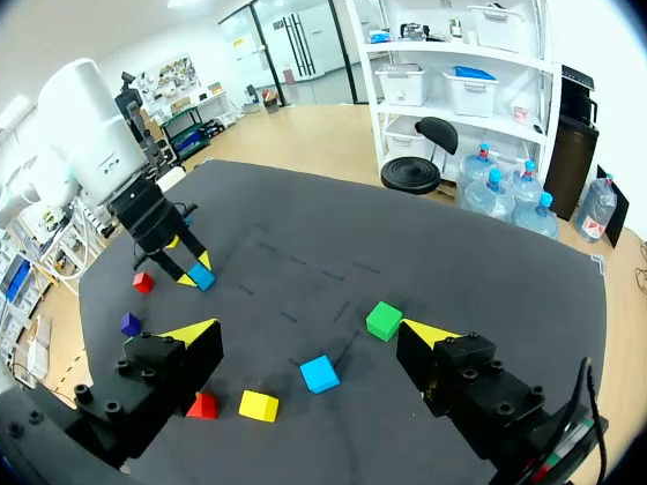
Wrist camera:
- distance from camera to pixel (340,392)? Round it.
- Maybe 9 inches.
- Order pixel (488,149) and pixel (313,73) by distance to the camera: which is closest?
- That would be pixel (488,149).
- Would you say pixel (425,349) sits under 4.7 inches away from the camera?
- Yep.
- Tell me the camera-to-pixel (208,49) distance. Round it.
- It's roughly 133 inches from the lens.
